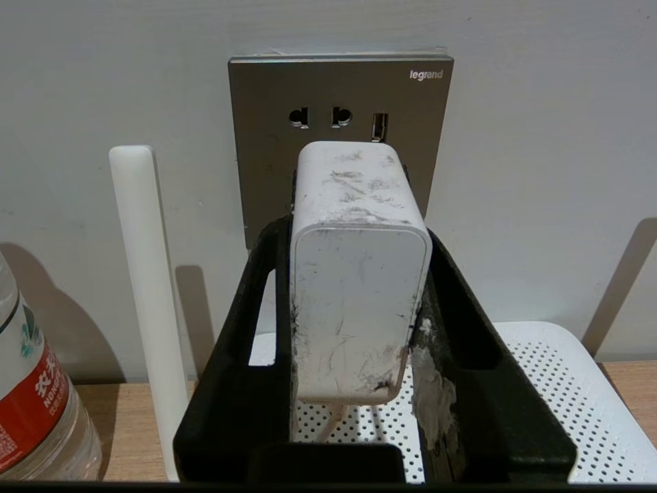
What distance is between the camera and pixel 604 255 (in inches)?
9.68

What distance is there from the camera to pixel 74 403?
0.642 feet

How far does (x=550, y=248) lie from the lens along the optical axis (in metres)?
0.240

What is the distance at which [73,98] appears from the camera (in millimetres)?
173

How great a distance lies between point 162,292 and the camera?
0.152m

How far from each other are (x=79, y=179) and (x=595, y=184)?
24.2 cm

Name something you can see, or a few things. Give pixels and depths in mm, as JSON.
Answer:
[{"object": "router", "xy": [554, 383], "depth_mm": 236}, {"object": "wall socket", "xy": [280, 137], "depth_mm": 180}, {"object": "white adapter", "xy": [357, 274], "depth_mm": 88}]

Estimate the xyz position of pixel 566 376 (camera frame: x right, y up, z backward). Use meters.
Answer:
(0.127, -0.070, -0.239)

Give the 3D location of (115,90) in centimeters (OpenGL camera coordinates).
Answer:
(-8.5, 6.2, -17.3)

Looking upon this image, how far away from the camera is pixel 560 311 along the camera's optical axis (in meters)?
0.270

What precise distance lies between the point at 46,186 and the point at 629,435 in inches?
11.67

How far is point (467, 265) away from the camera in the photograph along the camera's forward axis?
242 millimetres

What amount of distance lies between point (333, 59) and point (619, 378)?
0.893 feet

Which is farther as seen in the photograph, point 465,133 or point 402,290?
point 465,133

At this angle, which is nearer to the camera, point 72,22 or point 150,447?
point 72,22

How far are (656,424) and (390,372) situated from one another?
252 millimetres

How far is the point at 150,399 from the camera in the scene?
26.0 cm

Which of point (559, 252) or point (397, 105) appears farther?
point (559, 252)
